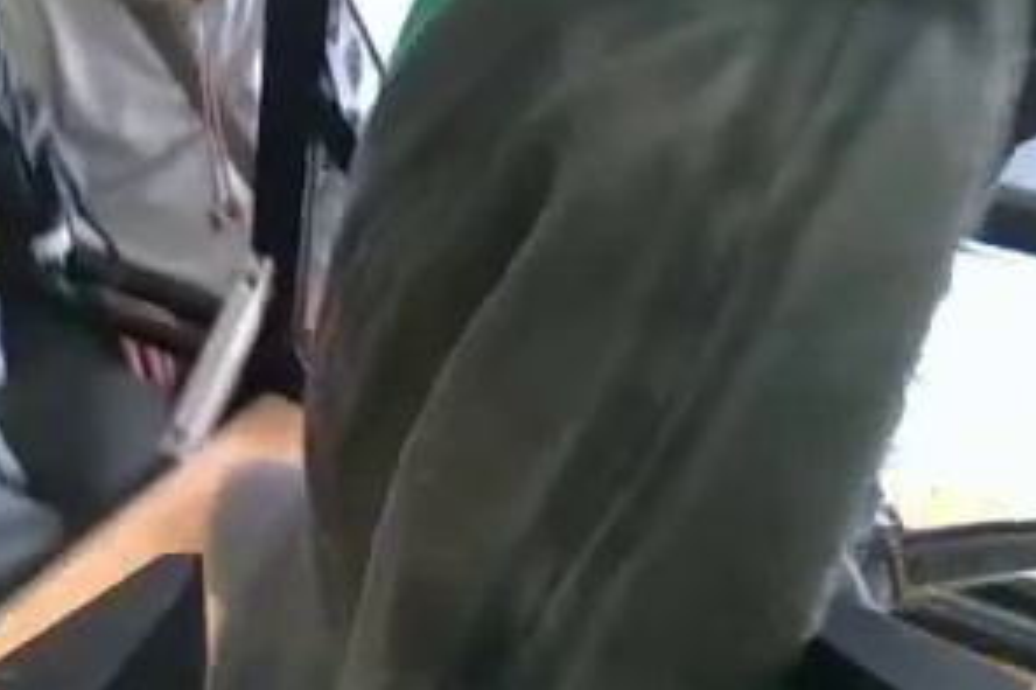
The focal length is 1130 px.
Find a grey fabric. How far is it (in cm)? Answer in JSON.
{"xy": [687, 131], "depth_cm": 8.3}
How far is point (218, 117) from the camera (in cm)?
154.4
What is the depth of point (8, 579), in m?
0.664
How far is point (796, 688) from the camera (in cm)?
8.6
